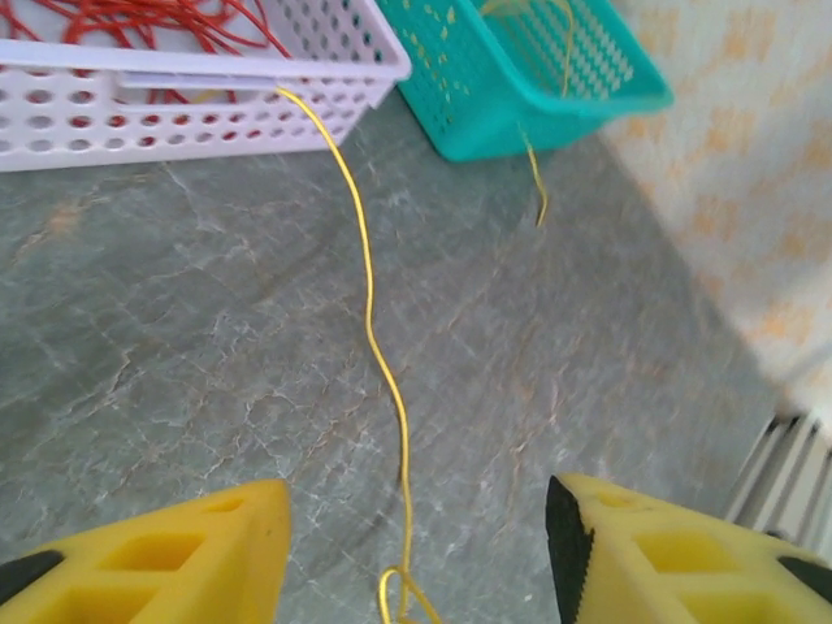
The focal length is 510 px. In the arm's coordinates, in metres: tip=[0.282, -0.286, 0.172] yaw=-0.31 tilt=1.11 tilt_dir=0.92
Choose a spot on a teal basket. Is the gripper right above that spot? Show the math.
Teal basket: at (484, 90)
Going straight down, the gripper lands at: (207, 571)
Gap right in the picture: about 0.099 m
Gap up in the picture: about 0.284 m
Picture right, in the arm's axes = (cos(yaw), sin(yaw)) = (cos(-0.31), sin(-0.31)) = (0.952, -0.305)
Picture up, in the arm's axes = (-sin(yaw), cos(yaw)) = (0.305, 0.952)
Move = gap right * picture right + gap up * picture up = 0.099 * (0.952, -0.305) + 0.284 * (0.305, 0.952) = (0.181, 0.240) m
New position = tip + move = (0.282, -0.286) + (0.181, 0.240) = (0.463, -0.046) m
Length of the move = sqrt(0.181^2 + 0.240^2) = 0.301 m
Lined up (within 0.02 m)? 0.301 >= 0.02, so no
